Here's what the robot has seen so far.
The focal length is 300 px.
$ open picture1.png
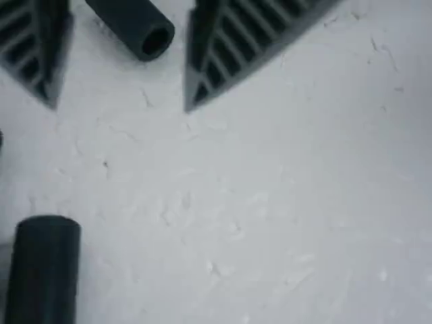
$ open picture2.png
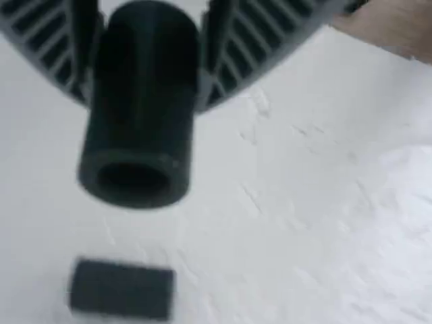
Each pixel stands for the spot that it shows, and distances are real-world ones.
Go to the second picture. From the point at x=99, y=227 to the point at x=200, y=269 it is 0.09 m.
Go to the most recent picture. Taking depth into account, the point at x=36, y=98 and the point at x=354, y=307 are 0.32 m apart.
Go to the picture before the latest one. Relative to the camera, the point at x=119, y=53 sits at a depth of 0.18 m.
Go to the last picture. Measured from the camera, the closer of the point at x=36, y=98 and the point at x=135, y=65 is the point at x=135, y=65.
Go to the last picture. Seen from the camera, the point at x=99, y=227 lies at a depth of 0.26 m.
